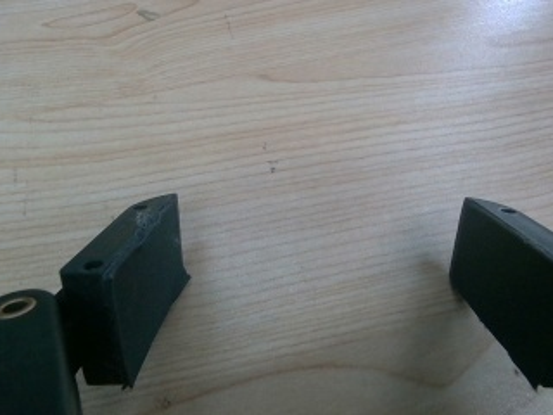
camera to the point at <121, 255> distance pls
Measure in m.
0.066
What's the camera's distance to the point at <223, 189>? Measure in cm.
11.5
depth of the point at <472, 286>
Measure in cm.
8.5
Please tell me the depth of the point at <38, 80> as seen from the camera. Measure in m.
0.136
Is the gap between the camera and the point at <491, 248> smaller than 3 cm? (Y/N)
N.
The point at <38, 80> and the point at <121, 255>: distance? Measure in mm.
107
